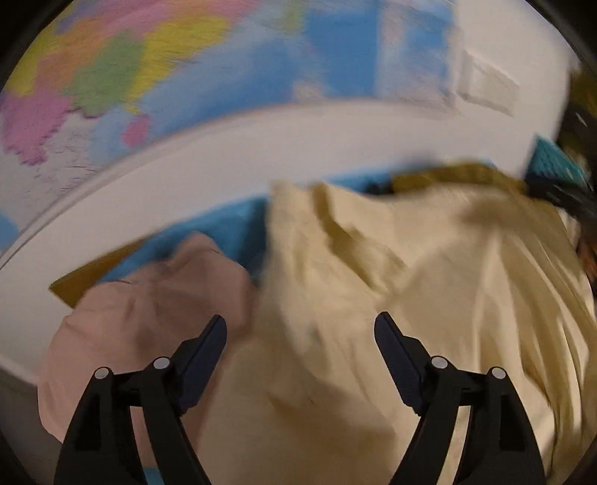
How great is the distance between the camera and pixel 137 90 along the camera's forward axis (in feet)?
0.439

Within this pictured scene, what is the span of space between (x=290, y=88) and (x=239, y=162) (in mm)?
103

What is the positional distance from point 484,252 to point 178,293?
334mm

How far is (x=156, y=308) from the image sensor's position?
0.194m

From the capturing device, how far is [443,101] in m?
0.234

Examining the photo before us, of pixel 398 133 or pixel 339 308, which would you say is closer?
pixel 339 308

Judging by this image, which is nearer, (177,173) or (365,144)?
(177,173)

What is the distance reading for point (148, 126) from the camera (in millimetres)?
169

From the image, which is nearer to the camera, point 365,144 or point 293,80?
point 293,80

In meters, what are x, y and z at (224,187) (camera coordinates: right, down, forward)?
(-0.092, -0.085, 0.266)

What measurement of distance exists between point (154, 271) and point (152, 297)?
0.142 feet

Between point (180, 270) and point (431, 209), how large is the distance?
287mm

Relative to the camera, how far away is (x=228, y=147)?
227 millimetres

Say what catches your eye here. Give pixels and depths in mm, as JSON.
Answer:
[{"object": "pink cloth", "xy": [149, 306], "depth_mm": 196}]

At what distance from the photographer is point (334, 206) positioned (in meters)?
0.255

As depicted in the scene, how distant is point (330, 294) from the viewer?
8.18 inches

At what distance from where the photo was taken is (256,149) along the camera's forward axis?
0.241 meters

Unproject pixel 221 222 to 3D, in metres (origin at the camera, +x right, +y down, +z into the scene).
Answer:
(-0.099, -0.043, 0.283)
